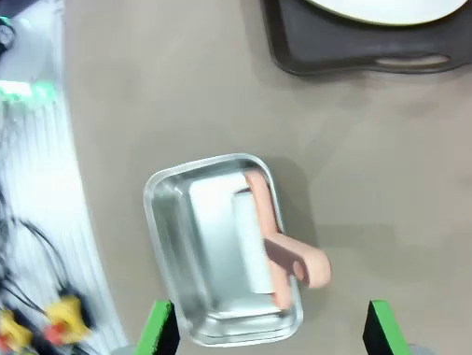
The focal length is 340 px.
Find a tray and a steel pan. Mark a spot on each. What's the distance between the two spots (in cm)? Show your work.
Tray: pixel (387, 52), depth ≈ 31.0 cm
Steel pan: pixel (220, 249), depth ≈ 37.6 cm
Difference across the image ≈ 27.6 cm
Depth difference = 37.6 − 31.0 = 6.6 cm
Straight-line distance = √(difference across the image² + depth difference²) = √(27.6² + 6.6²) = 28.4 cm
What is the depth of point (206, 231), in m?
0.374
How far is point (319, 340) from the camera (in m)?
0.385
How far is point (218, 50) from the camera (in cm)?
33.3
